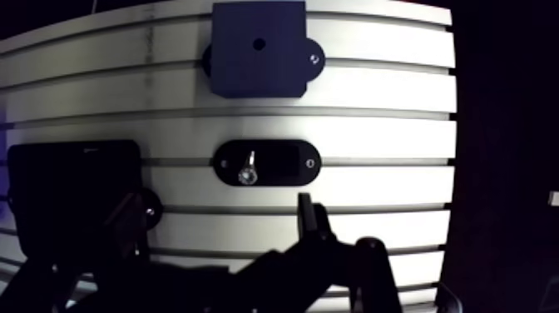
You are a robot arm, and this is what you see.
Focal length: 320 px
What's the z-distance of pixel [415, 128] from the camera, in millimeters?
309 millimeters
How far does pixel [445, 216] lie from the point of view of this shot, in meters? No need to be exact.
0.32 meters
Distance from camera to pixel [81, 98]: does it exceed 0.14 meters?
yep
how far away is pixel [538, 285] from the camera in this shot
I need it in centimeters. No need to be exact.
134 centimeters
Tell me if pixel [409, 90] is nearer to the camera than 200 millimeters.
nope
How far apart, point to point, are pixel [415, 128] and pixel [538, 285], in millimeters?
1935 millimeters
